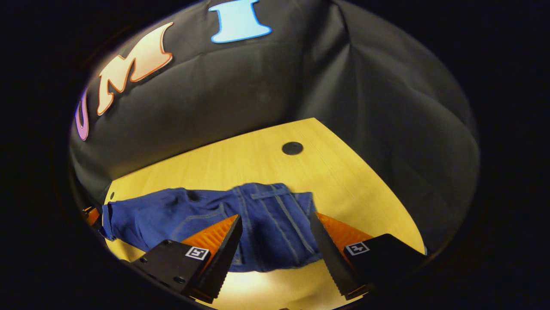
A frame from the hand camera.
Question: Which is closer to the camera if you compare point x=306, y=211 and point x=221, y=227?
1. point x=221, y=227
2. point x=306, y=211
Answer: 1

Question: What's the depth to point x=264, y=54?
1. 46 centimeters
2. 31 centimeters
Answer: 2

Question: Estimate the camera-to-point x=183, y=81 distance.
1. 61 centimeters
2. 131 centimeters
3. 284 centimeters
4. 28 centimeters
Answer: 4

